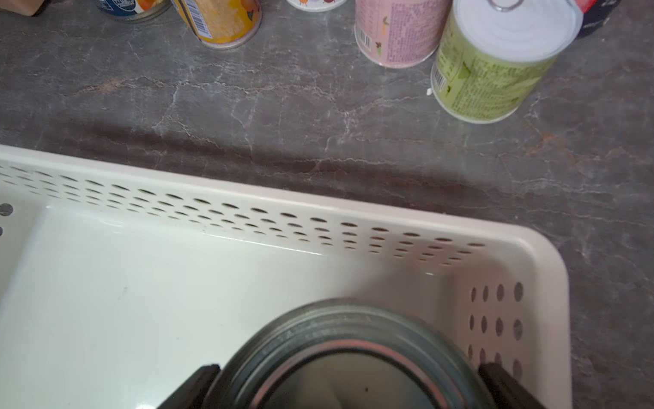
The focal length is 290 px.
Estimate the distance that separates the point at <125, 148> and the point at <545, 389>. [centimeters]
30.1 centimeters.
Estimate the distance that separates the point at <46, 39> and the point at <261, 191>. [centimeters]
31.0 centimeters.
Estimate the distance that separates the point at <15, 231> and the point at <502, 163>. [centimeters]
35.0 centimeters.
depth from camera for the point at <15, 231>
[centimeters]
21.5 centimeters.
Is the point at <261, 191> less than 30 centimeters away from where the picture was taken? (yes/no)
Yes.
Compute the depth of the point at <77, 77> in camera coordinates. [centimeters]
27.4 centimeters.
